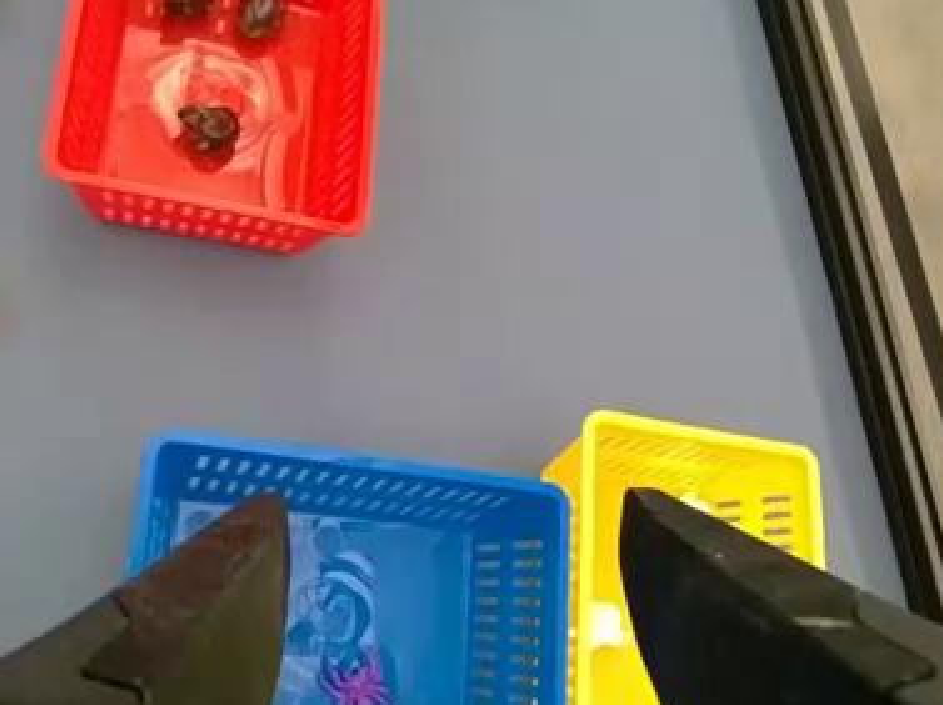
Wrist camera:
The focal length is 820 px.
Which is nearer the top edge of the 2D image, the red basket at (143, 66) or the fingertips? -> The red basket at (143, 66) is closer to the top edge than the fingertips.
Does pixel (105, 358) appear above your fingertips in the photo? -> Yes.
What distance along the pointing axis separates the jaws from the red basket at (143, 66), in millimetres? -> Looks like 277 mm.
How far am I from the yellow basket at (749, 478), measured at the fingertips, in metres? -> Estimated at 0.293 m.
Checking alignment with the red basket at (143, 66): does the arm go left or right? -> Left, judging by the image.
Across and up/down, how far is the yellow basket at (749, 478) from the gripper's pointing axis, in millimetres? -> It's 154 mm right and 101 mm down in the gripper's frame.
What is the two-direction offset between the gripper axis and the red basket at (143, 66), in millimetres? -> Aligning the claw with the red basket at (143, 66) in the gripper's frame takes 110 mm left and 69 mm up.
